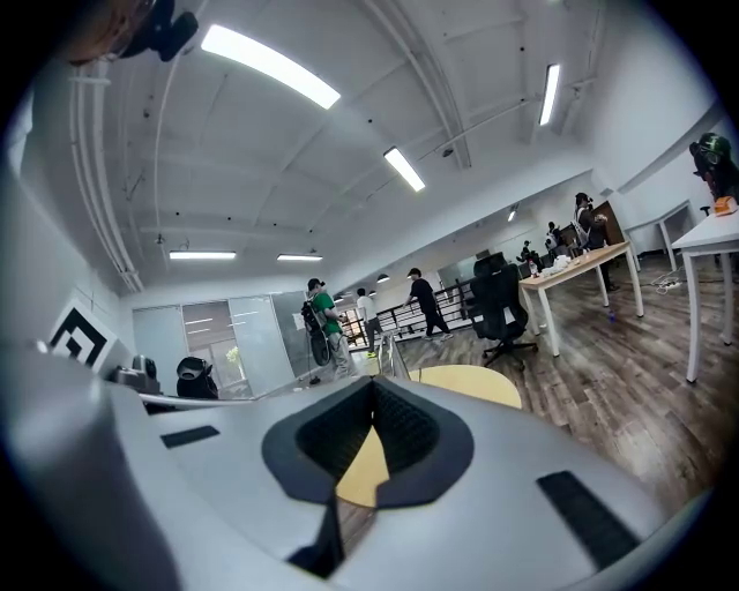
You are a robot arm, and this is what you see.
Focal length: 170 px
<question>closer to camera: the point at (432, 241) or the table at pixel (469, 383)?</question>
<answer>The table at pixel (469, 383), by the look of it.</answer>
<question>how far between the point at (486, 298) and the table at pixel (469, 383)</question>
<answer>I get 1.31m.</answer>
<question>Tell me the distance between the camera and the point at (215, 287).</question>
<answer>It's roughly 3.35m from the lens.</answer>
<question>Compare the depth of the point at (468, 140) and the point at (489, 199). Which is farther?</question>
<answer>The point at (489, 199), by depth.</answer>
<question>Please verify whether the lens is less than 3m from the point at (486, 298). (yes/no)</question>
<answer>yes</answer>
